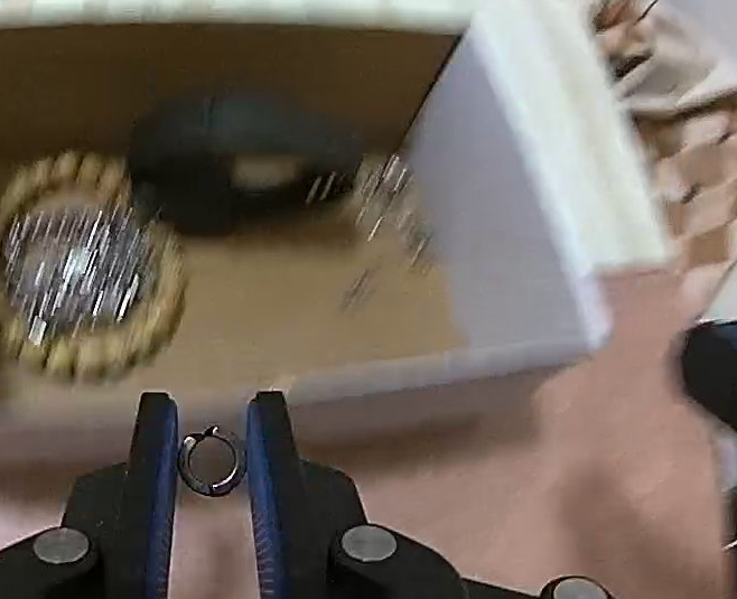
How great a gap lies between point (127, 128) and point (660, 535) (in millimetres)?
261

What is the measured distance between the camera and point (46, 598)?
6.3 cm

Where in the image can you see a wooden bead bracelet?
(90, 357)

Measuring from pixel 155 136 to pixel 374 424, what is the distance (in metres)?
0.114

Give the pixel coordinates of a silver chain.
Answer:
[76,263]

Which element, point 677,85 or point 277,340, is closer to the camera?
point 277,340

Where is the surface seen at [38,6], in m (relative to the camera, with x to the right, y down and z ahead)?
(-0.143, -0.131, 0.259)

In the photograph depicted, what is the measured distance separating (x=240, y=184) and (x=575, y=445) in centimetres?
16.0

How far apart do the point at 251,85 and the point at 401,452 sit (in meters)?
0.136

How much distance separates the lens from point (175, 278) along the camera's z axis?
0.224m

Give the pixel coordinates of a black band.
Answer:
(241,158)

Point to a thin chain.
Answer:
(386, 200)

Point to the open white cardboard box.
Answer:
(314, 312)

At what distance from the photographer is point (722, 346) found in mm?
141

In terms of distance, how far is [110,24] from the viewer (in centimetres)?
18.4

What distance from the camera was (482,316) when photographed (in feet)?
0.793

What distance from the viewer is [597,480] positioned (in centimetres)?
25.2

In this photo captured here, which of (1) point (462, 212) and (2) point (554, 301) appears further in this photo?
(1) point (462, 212)

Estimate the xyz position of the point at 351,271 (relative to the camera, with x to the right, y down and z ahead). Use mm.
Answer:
(-6, -10, 253)

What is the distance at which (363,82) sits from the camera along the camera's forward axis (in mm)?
240

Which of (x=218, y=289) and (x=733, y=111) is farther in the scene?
(x=733, y=111)

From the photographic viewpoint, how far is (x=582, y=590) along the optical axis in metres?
0.074

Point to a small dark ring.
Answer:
(210, 465)
